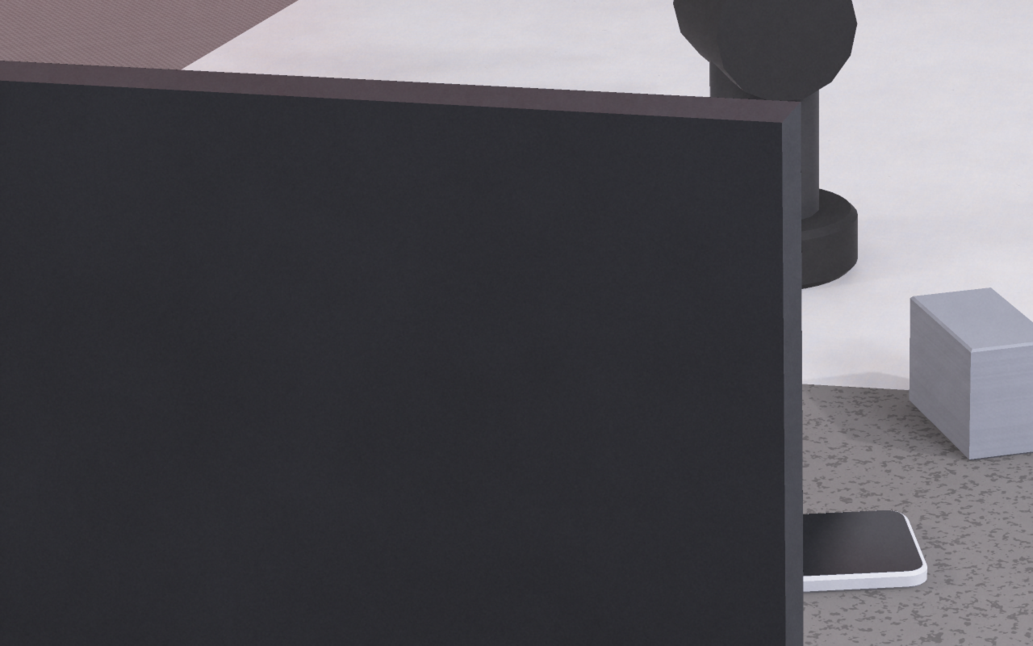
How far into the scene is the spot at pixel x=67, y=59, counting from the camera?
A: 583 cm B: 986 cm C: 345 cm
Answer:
A
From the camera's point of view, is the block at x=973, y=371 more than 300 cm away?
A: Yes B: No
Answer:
B
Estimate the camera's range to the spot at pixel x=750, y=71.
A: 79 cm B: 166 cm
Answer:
B
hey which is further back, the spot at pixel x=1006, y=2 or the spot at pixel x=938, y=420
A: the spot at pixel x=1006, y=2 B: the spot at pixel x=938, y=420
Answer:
A
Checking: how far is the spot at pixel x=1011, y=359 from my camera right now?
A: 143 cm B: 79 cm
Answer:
A
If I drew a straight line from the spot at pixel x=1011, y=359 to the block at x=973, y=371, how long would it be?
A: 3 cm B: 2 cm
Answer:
B
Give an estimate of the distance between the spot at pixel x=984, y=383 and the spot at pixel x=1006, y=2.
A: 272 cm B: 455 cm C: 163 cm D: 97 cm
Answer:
D
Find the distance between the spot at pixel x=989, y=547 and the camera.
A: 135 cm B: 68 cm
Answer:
A
